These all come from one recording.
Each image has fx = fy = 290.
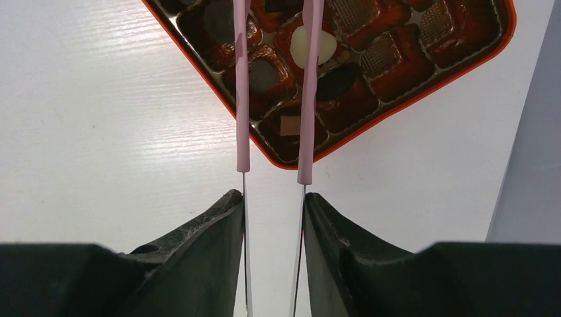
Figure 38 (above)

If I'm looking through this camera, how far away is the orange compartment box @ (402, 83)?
Around 220 millimeters.
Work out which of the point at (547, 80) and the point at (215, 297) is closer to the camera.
The point at (215, 297).
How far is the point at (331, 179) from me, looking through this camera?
Around 299 millimeters.
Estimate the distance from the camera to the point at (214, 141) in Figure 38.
Around 275 millimeters.
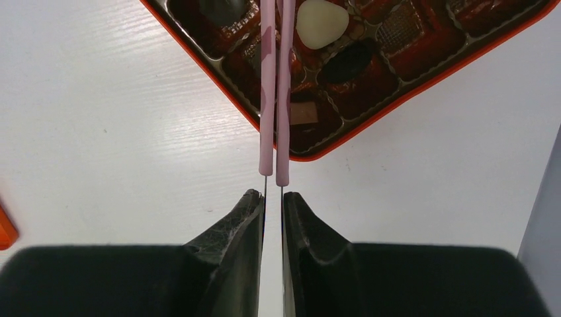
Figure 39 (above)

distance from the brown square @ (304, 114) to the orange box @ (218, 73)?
Around 65 millimeters.
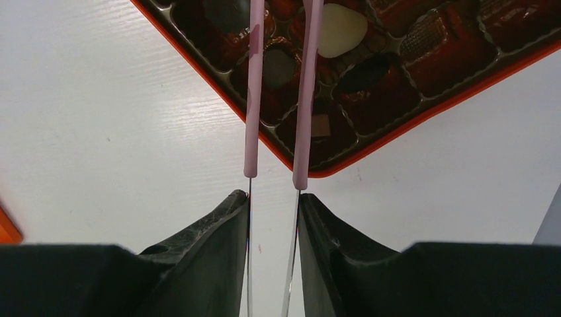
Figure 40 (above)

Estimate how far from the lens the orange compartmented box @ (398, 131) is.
Around 176 millimeters.
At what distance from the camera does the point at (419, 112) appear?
Around 172 millimeters.
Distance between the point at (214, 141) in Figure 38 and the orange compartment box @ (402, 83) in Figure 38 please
Around 172 millimeters.
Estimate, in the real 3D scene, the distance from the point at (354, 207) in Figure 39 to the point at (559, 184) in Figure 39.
Around 207 millimeters.
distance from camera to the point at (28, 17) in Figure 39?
Around 215 millimeters.
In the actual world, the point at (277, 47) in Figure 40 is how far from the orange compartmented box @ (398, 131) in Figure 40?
Around 94 millimeters.
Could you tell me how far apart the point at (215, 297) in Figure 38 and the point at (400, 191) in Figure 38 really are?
Around 275 millimeters.
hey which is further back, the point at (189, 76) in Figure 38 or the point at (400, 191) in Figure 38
The point at (400, 191) in Figure 38.
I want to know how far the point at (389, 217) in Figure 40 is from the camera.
Around 302 millimeters.
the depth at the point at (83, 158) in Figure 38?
Around 280 millimeters.
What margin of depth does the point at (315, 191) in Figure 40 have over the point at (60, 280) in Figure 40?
Around 251 millimeters.
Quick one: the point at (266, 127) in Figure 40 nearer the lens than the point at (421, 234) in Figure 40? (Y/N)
Y.
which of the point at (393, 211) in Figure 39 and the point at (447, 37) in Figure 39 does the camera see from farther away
The point at (393, 211) in Figure 39.
